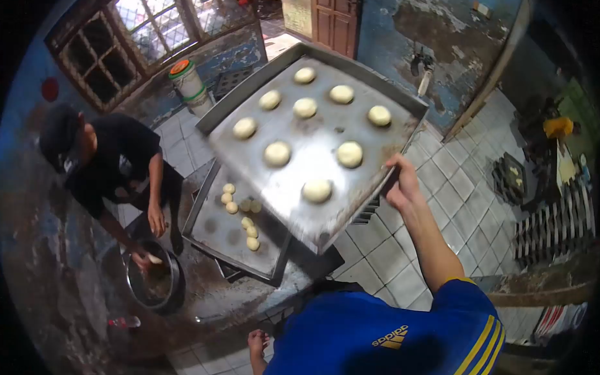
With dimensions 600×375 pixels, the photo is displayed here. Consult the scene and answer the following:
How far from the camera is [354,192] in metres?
0.424

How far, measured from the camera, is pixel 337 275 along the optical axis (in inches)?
54.93

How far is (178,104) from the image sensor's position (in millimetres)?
2012

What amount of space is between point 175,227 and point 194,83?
63.09 inches

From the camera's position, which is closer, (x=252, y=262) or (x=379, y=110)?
(x=379, y=110)

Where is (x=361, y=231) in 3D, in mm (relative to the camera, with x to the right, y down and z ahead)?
(479, 341, 1493)

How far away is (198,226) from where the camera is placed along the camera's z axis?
0.829m

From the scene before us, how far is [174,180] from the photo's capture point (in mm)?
1051

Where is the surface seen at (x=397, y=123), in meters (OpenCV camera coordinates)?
(0.251, -0.166, 0.459)

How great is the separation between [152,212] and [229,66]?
2109 millimetres

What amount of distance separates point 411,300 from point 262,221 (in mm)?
1452

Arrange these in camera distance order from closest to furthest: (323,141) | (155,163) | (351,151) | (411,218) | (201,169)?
1. (411,218)
2. (351,151)
3. (323,141)
4. (155,163)
5. (201,169)

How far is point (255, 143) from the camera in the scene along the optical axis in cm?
48.9

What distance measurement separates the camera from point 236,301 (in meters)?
0.728

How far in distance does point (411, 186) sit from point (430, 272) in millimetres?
194

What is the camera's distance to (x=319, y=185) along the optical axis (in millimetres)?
406

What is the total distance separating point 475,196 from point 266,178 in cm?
228.2

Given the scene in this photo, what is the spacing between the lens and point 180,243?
2.744ft

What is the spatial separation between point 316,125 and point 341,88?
0.137 metres

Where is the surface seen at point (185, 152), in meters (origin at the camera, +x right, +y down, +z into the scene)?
(-1.294, -0.401, 1.994)

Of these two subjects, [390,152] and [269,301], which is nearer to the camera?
[390,152]

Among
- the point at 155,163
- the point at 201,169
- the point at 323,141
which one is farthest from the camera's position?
the point at 201,169
